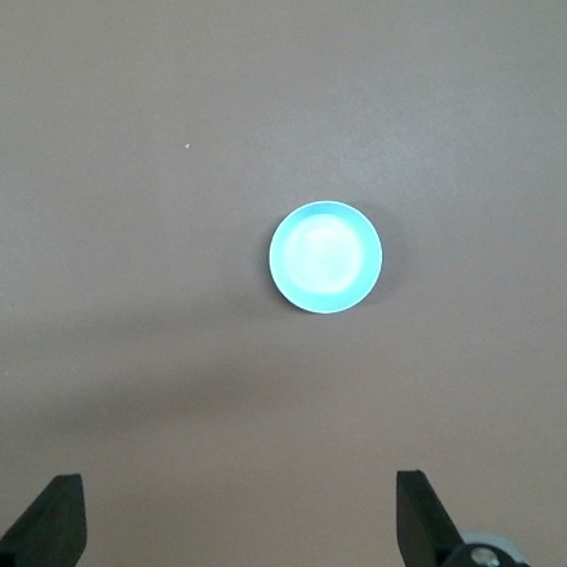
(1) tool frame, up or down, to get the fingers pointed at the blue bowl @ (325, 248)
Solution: You'd move up.
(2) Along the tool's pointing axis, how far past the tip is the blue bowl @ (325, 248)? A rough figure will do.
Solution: 44 cm or so.
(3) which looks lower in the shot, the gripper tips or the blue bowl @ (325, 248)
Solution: The gripper tips are lower in the shot.
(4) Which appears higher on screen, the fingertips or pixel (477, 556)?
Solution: In the photo, the fingertips appear higher than pixel (477, 556).
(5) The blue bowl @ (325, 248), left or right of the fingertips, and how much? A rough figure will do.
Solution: From here, 7 cm right.
